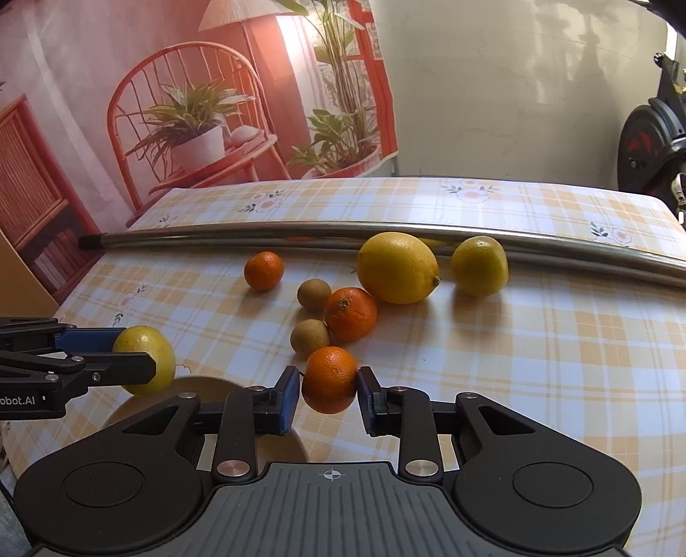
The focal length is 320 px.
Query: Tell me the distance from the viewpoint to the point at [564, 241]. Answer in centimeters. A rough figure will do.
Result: It's roughly 21 centimeters from the lens.
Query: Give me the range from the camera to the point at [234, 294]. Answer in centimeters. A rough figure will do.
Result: About 31 centimeters from the camera.
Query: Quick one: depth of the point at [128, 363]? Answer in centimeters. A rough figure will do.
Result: Its depth is about 15 centimeters.
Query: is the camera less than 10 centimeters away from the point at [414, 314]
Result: no
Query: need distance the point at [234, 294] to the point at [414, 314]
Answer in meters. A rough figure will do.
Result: 0.17 meters or so.
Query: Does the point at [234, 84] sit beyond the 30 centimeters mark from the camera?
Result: yes
